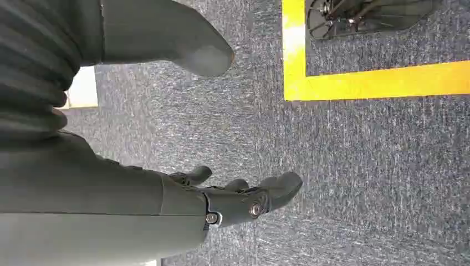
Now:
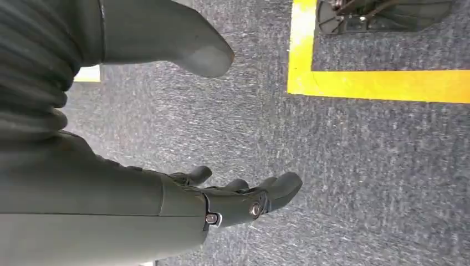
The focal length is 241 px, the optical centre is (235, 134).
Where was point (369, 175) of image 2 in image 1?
[375, 175]
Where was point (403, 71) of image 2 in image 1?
[396, 68]
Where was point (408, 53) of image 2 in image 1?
[399, 51]
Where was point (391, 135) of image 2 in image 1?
[391, 132]
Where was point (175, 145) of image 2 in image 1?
[176, 162]
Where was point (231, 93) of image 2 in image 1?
[229, 105]
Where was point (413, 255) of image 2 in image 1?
[429, 254]
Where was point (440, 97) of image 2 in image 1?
[436, 90]
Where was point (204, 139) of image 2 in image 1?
[205, 153]
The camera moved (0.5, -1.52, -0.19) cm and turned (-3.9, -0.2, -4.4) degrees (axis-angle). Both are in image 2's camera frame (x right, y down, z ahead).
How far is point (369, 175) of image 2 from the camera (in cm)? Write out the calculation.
Match in image 1: (375, 175)
Lens distortion: small
Without the rotation = (375, 175) rotated by (3.9, 0.2, 4.4) degrees = (372, 169)
Shift in y = 169 - 175 = -6 px, too small to triangulate
Depth by eye ≈ 55.7 cm
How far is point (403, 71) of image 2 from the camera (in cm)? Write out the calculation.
Match in image 1: (396, 68)
Lens distortion: small
Without the rotation = (396, 68) rotated by (3.9, 0.2, 4.4) degrees = (406, 63)
Shift in y = 63 - 71 = -8 px, too small to triangulate
Depth by eye ≈ 49.0 cm
